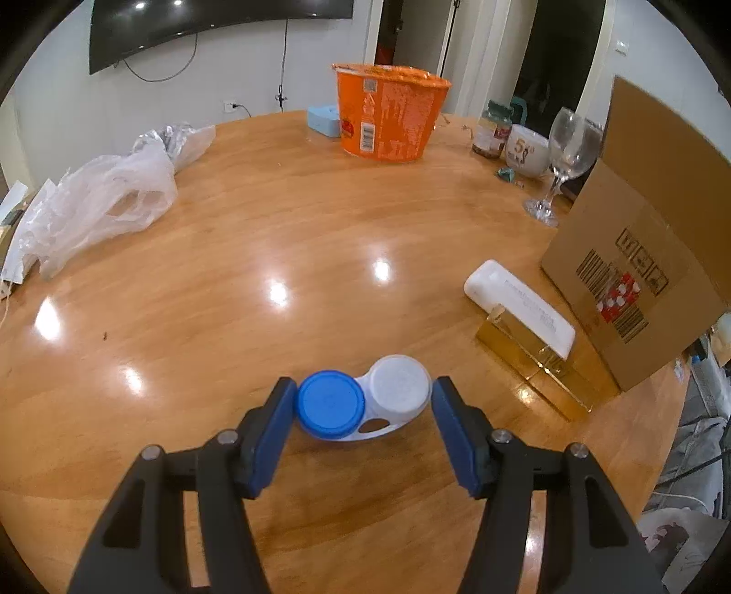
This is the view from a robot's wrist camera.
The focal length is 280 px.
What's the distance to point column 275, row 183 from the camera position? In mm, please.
238 mm.
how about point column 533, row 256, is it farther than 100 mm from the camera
Yes.
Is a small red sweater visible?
No.
